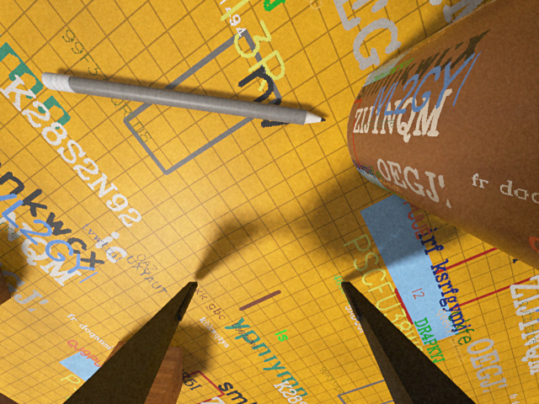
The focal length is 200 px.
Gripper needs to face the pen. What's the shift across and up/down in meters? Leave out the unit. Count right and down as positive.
[-0.048, -0.125]

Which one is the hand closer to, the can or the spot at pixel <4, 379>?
can

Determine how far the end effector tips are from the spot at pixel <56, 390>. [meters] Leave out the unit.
0.257

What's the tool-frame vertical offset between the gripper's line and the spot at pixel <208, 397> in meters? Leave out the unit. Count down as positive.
0.149

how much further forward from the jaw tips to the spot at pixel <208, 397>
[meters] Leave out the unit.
0.005

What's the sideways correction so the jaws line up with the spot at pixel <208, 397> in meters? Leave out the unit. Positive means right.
-0.062

